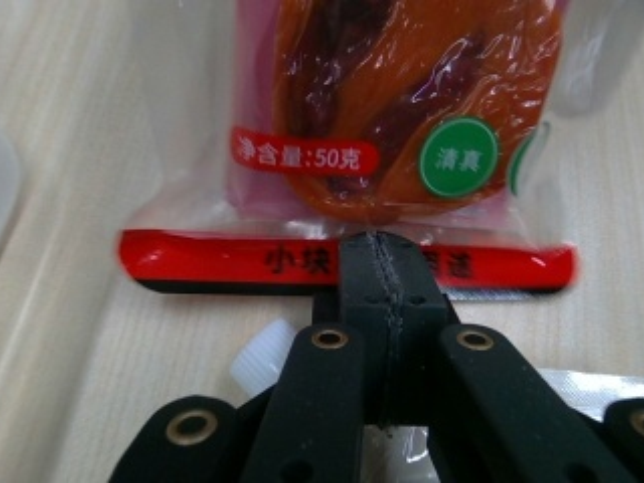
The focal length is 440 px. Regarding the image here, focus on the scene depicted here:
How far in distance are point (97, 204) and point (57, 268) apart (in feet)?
0.065

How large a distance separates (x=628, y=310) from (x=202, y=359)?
0.372ft

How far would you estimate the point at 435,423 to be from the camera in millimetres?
74

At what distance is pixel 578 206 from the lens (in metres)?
0.127

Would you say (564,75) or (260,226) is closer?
(260,226)

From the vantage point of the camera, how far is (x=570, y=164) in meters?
0.133

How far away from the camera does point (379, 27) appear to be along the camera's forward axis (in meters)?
0.092

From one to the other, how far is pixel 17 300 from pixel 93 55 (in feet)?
0.264

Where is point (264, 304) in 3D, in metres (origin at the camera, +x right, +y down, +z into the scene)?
(-0.014, 0.015, 0.107)

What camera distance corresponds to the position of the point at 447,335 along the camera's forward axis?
2.78 inches

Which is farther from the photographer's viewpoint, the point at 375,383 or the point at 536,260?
the point at 536,260

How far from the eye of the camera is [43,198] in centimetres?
12.0

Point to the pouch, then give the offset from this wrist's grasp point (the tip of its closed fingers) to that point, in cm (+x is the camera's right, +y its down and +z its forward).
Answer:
[393, 111], offset (0.2, -3.6, -1.5)

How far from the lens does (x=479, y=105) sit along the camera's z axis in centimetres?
9.6

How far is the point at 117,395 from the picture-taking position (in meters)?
0.101

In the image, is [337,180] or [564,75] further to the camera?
[564,75]

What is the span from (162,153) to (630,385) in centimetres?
14.0

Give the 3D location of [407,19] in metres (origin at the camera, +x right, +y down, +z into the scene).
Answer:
(0.018, -0.047, 0.091)
